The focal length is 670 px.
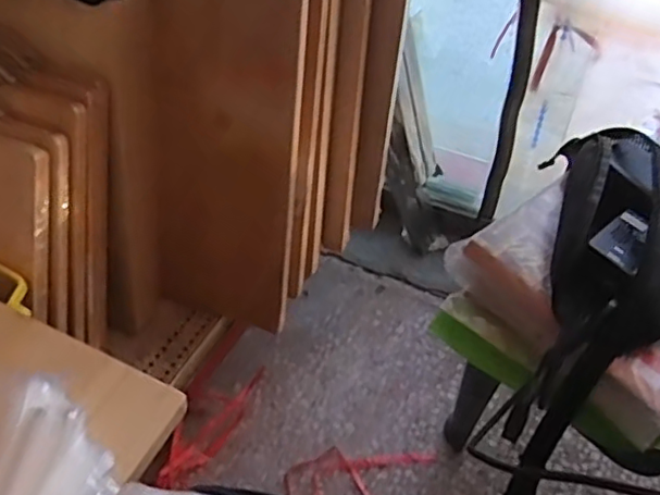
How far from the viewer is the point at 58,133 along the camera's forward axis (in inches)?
26.08

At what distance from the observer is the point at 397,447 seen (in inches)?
38.06

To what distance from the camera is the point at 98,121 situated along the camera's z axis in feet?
2.244

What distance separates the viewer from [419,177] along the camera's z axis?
104.4 cm

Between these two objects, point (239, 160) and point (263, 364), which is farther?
point (263, 364)

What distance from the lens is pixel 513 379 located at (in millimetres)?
657

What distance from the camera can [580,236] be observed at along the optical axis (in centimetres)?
60.4

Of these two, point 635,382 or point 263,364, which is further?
point 263,364

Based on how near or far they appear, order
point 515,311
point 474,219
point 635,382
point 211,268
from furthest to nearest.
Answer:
1. point 474,219
2. point 211,268
3. point 515,311
4. point 635,382

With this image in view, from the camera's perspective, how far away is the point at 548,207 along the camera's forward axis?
0.714m

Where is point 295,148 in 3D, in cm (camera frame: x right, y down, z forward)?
(-4.0, -11.5, 76.8)

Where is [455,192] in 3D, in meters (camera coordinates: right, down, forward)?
(0.215, -0.095, 1.133)

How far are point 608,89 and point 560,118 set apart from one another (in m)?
0.080

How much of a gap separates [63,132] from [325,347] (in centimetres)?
55.4

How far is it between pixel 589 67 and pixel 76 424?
70.4 cm

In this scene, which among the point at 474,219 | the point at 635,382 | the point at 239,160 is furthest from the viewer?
the point at 474,219

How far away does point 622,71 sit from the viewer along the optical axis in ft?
2.671

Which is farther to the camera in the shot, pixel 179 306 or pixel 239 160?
pixel 179 306

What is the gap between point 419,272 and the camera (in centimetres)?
115.1

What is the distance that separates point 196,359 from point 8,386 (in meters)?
0.299

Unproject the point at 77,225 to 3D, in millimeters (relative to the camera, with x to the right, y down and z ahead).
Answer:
(-264, -24, 717)

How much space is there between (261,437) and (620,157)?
2.025 ft

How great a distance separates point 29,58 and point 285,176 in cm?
29.6
